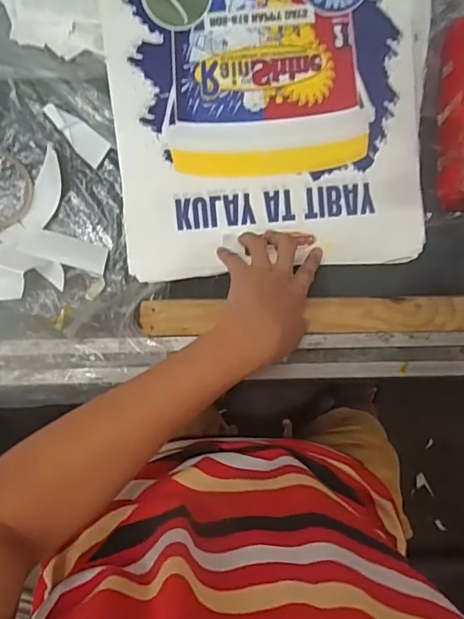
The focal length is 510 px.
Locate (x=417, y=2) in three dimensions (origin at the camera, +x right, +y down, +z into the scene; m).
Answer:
(0.196, -0.324, 0.548)

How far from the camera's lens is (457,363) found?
571 millimetres

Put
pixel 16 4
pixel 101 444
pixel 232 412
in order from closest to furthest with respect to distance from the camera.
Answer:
1. pixel 101 444
2. pixel 16 4
3. pixel 232 412

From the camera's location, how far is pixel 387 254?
1.872 ft

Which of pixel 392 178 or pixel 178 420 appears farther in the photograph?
pixel 392 178

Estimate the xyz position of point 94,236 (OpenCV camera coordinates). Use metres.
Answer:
(-0.155, -0.082, 0.571)

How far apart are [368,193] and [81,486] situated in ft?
1.385

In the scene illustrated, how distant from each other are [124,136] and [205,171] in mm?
95

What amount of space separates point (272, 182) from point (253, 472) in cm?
31.0

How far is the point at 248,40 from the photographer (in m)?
0.556

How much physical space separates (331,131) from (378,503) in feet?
1.379

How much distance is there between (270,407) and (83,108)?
0.950 meters

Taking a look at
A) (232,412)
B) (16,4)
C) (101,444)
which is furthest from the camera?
(232,412)

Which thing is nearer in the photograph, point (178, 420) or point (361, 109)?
point (178, 420)

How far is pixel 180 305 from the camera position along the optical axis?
559 mm

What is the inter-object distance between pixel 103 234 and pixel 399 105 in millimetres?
354

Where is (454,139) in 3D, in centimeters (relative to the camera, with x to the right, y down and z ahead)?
(23.6, -18.0, 54.7)

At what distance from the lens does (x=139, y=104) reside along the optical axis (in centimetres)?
55.2

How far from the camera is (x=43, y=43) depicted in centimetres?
54.7

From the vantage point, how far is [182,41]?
0.552 m

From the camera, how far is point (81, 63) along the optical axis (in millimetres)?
555

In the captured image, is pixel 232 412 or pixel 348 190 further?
pixel 232 412

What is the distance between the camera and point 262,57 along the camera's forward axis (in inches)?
21.91
